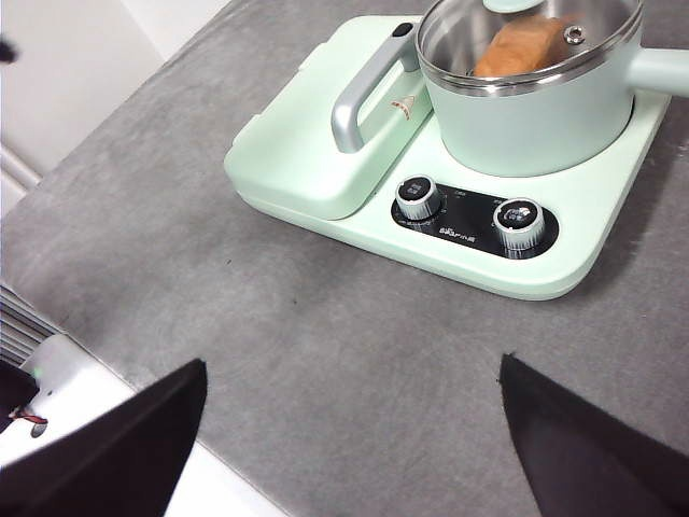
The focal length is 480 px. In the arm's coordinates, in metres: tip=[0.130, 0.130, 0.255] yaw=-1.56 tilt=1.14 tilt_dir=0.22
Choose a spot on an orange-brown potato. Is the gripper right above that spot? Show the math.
Orange-brown potato: pixel (522, 49)
Where the gripper would land: below the picture
Gap right in the picture ~ 0.089 m
Gap up in the picture ~ 0.280 m
Picture right, in the arm's axes = (cos(yaw), sin(yaw)) = (cos(-1.56), sin(-1.56)) = (0.011, -1.000)
Picture up, in the arm's axes = (-sin(yaw), cos(yaw)) = (1.000, 0.011)
Move = gap right * picture right + gap up * picture up = 0.089 * (0.011, -1.000) + 0.280 * (1.000, 0.011) = (0.281, -0.086) m
New position = tip + move = (0.130, 0.130) + (0.281, -0.086) = (0.411, 0.044) m
Distance to move = sqrt(0.281**2 + (-0.086)**2) = 0.294 m
Lined up (within 0.02 m)? 0.294 >= 0.02, so no
